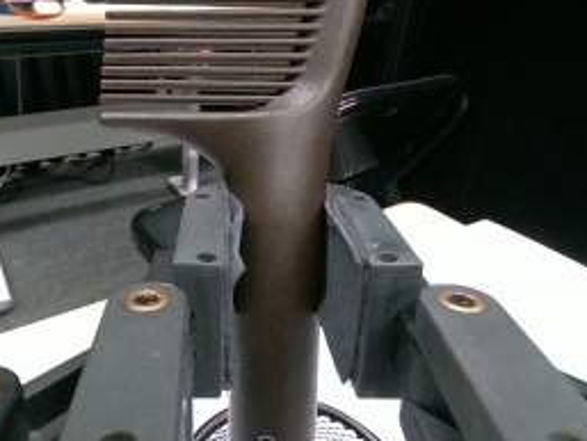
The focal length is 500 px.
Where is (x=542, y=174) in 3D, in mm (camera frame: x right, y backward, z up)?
(582, -1231, 107)

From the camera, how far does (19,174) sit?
1859 mm

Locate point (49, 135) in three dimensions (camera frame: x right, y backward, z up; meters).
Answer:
(-0.775, -1.502, 0.269)

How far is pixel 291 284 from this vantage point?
0.102 metres

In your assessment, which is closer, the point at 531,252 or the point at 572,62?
the point at 531,252

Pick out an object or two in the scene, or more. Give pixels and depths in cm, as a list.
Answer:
- comb (277, 167): 9.7 cm

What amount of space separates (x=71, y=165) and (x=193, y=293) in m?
2.211

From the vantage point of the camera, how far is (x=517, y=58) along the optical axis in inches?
48.79

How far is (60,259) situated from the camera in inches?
59.44

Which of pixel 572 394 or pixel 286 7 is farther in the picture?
pixel 286 7

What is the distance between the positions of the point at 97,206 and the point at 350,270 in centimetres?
188.5

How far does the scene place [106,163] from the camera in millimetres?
2139

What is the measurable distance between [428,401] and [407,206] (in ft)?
1.904

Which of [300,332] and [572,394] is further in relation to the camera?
[300,332]

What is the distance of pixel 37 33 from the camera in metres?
0.856

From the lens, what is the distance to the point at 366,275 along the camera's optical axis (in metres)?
0.080

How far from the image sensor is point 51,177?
196.7cm

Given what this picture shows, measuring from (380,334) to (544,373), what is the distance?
0.026 m
